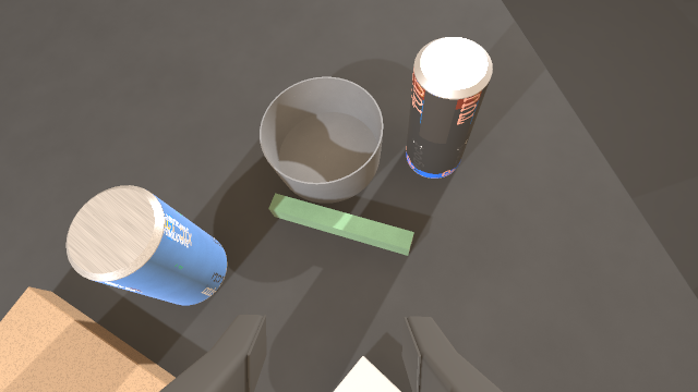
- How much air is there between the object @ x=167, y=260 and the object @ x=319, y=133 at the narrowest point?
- 7.9 centimetres
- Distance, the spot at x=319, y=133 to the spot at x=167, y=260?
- 20.0 centimetres
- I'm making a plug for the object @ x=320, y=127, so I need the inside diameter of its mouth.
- 10.8 centimetres
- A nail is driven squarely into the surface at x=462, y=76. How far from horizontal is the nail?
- 90°
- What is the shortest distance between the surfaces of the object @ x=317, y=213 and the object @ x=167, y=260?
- 5.5 centimetres
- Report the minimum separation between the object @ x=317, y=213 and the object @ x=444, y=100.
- 6.1 centimetres
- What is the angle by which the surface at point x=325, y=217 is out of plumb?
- 90°
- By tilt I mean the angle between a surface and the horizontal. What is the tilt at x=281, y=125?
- 85°
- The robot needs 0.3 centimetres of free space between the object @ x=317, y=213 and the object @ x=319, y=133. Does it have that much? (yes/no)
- Yes
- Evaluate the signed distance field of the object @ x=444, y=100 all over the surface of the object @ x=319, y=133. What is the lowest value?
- 2.2 centimetres
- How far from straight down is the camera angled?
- 23°
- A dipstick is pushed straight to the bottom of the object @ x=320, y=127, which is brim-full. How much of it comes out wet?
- 5.0 centimetres
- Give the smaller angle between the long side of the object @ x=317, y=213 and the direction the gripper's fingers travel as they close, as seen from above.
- 18°
